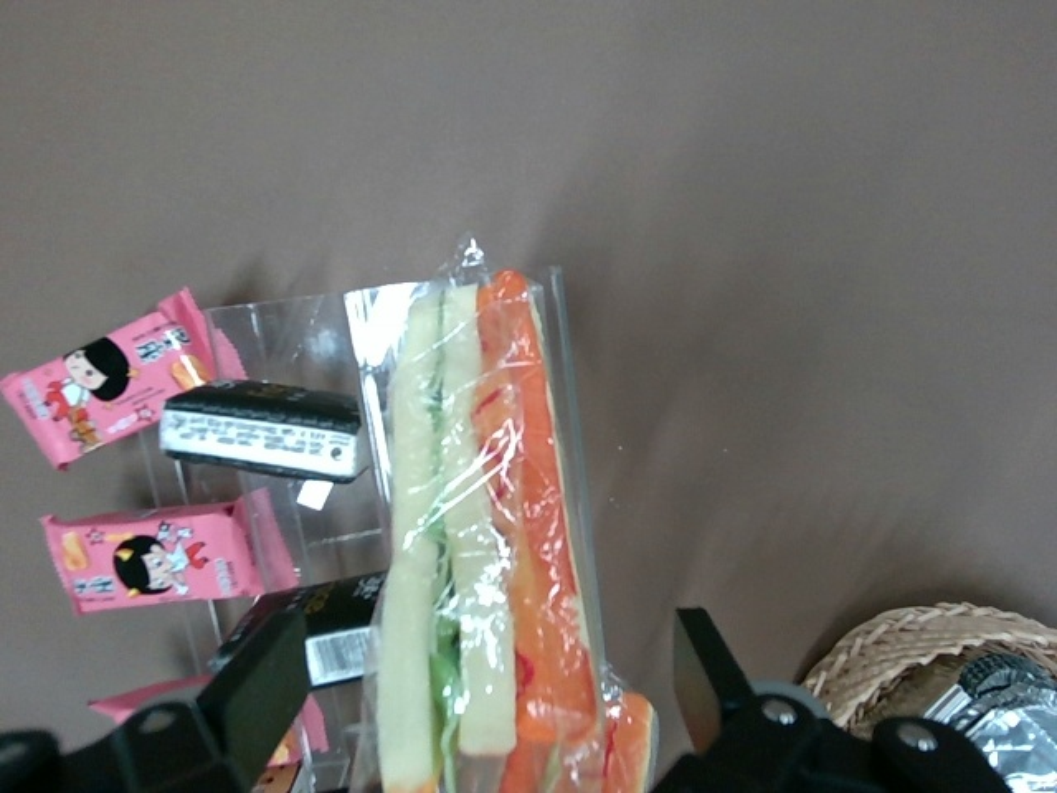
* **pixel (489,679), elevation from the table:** 0.248 m
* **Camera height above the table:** 0.378 m
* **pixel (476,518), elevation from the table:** 0.219 m
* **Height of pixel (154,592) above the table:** 0.068 m
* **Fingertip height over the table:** 0.235 m
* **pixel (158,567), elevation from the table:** 0.068 m
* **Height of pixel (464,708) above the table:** 0.252 m
